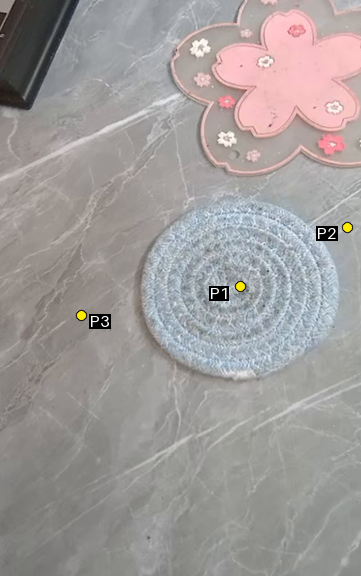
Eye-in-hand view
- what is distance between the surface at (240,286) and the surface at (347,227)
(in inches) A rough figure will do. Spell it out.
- three inches
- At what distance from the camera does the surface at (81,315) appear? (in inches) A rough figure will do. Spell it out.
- twelve inches
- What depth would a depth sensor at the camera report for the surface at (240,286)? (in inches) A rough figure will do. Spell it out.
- eleven inches
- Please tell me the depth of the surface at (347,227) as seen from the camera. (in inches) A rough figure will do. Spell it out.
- eleven inches
